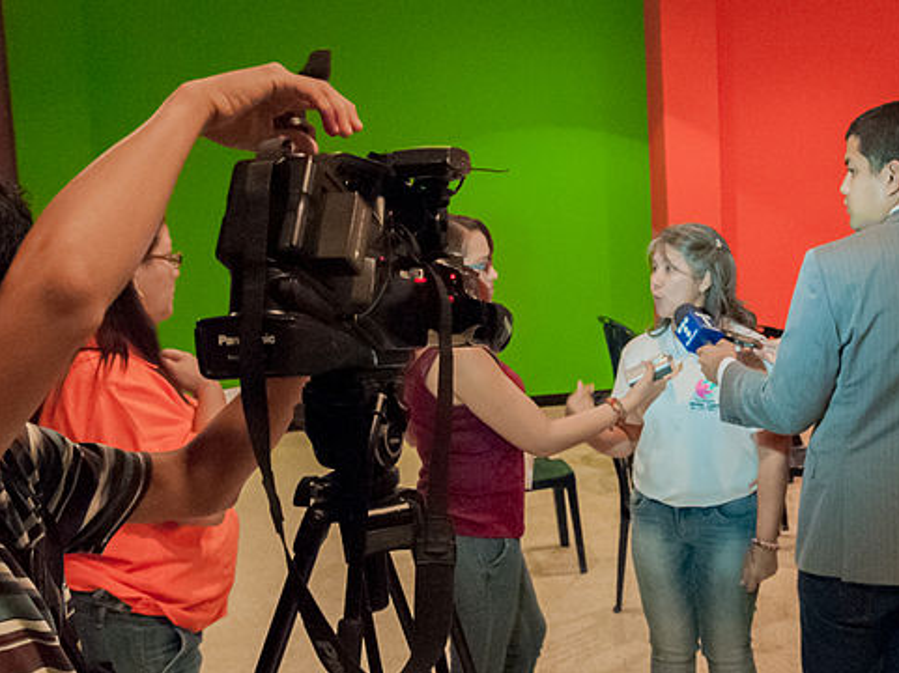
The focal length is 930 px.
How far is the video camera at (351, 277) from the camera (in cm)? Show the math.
Opposite edges: (194, 331), (509, 331)
Physical size ~ 28.6 cm
Apparent size = 509 - 194 = 315 px
Distance = focal length * physical size / apparent size = 930 * 28.6 / 315 = 84.4 cm
